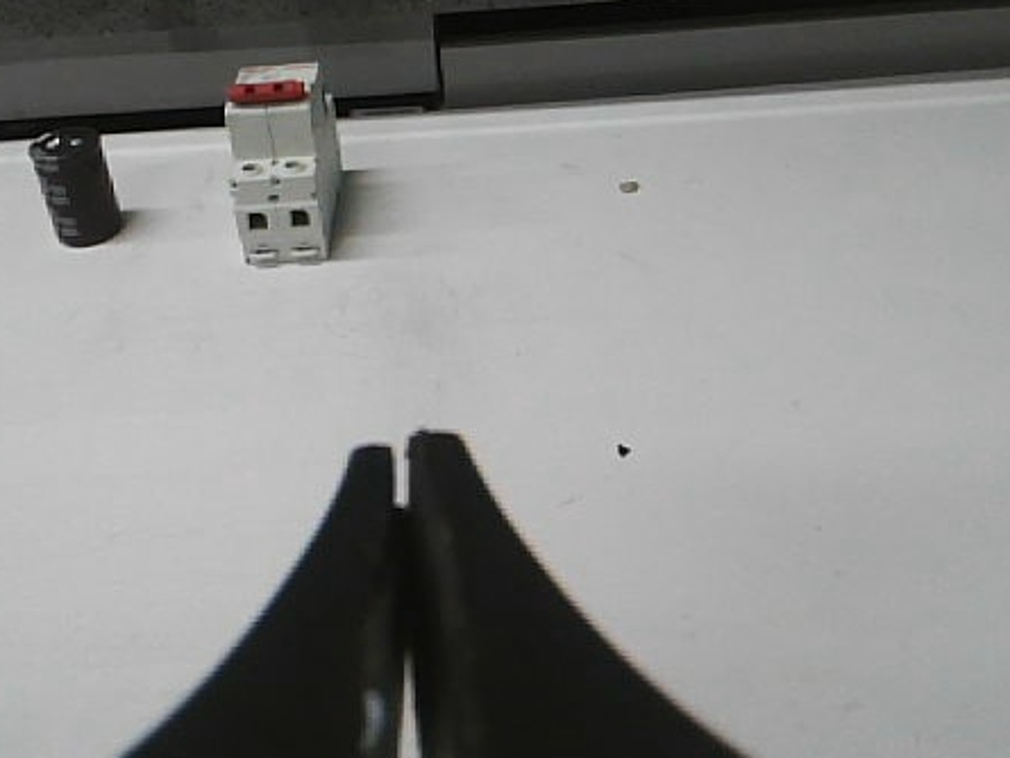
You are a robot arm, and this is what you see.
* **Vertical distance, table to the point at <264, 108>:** 6.3 cm
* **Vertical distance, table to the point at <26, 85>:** 2.5 cm
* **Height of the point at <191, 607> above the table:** 0.0 cm
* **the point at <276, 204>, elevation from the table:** 2.8 cm
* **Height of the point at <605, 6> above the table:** 4.9 cm
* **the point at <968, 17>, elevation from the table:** 2.9 cm
